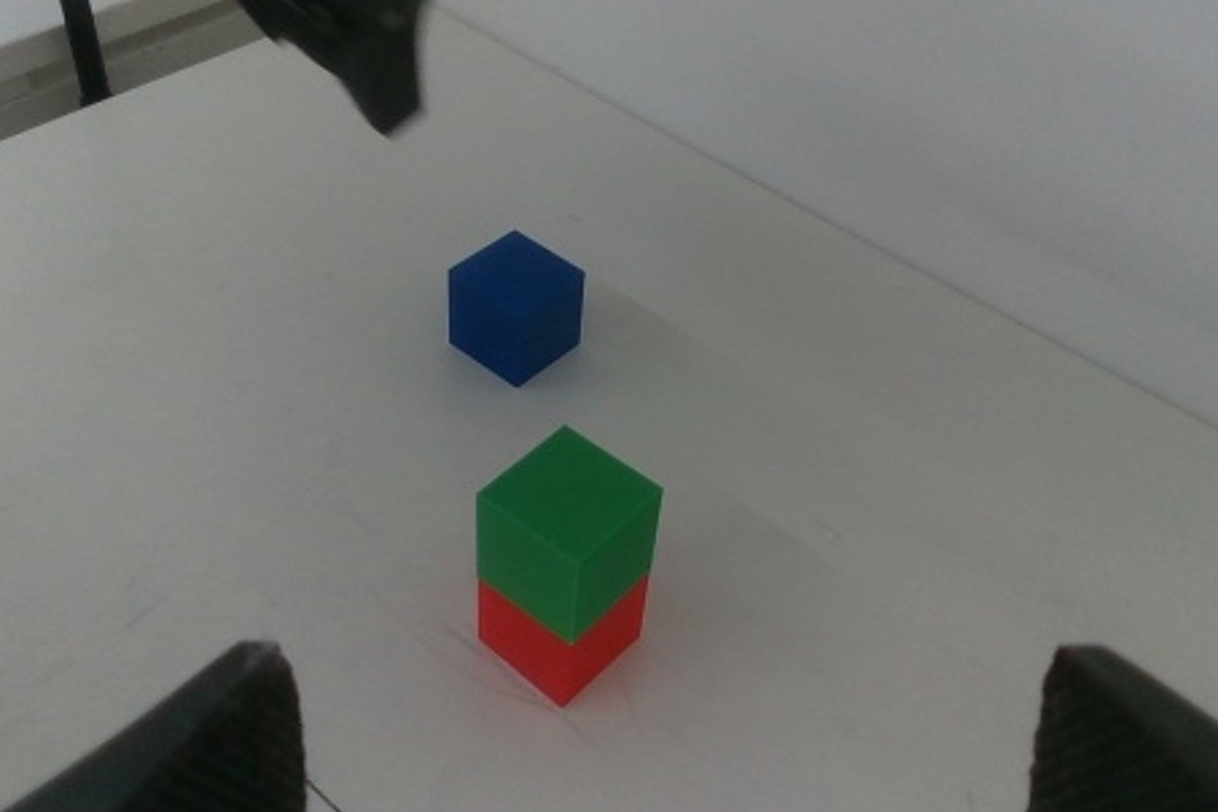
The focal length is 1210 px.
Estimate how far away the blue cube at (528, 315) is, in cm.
63.9
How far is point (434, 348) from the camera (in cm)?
64.7
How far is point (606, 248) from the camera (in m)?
0.721
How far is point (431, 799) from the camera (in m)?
0.468
